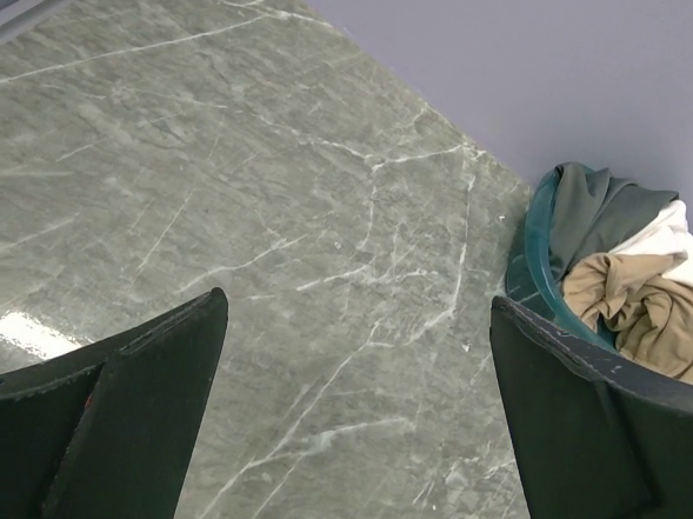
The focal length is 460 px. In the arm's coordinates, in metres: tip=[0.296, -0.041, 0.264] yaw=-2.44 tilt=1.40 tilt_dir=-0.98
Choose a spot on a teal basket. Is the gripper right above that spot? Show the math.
Teal basket: at (532, 287)
Going straight down, the gripper lands at: (189, 406)
Error right in the image ~ 0.319 m
Error up in the image ~ 0.145 m
Image right, in the arm's axes = (cos(yaw), sin(yaw)) = (cos(-2.44), sin(-2.44)) = (-0.764, -0.645)
Image up, in the arm's axes = (-sin(yaw), cos(yaw)) = (0.645, -0.764)
Move = error right * image right + error up * image up = 0.319 * (-0.764, -0.645) + 0.145 * (0.645, -0.764) = (-0.150, -0.317) m
Target = tip + move = (0.296, -0.041) + (-0.150, -0.317) = (0.146, -0.358) m
Distance to move = sqrt((-0.150)**2 + (-0.317)**2) = 0.351 m
Lined up (within 0.02 m)? 0.351 >= 0.02, so no
